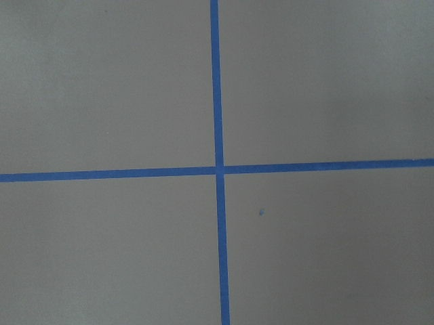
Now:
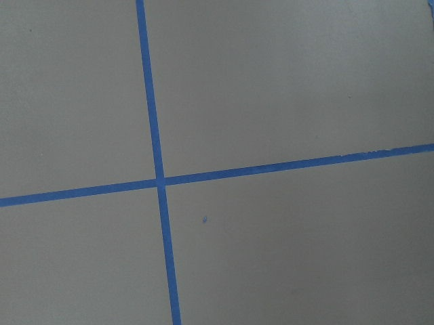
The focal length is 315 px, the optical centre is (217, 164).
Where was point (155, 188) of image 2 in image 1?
[214, 176]
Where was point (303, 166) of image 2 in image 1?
[370, 167]
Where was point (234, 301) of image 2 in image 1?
[284, 299]
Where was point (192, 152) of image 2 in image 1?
[254, 142]
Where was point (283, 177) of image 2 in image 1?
[348, 176]
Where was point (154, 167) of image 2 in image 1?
[214, 155]
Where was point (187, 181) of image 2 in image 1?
[247, 171]
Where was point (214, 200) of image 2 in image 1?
[273, 194]
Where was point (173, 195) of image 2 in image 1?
[232, 184]
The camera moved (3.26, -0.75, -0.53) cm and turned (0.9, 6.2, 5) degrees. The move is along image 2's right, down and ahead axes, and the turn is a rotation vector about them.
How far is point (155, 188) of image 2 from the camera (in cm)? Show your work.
Match in image 1: (214, 176)
Lens distortion: small
With the camera's turn undone = (214, 176) rotated by (-0.9, -6.2, -5) degrees = (181, 183)
Parallax in x = 181 - 155 = 26 px
Pixels from centre = 181 - 217 = -36 px
Depth = (focal length * move right - pixels from centre * move ahead) / parallax = (315 * 3.26 - (-36) * (-0.53)) / 26 = (1026.9 - 19.08) / 26 = 1007.82 / 26 = 38.8 cm
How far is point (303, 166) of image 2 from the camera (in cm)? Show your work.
Match in image 1: (370, 167)
Lens distortion: small
With the camera's turn undone = (370, 167) rotated by (-0.9, -6.2, -5) degrees = (330, 160)
Parallax in x = 330 - 303 = 27 px
Pixels from centre = 330 - 217 = 113 px
Depth = (focal length * move right - pixels from centre * move ahead) / parallax = (315 * 3.26 - 113 * (-0.53)) / 27 = (1026.9 - (-59.89)) / 27 = 1086.79 / 27 = 40.3 cm
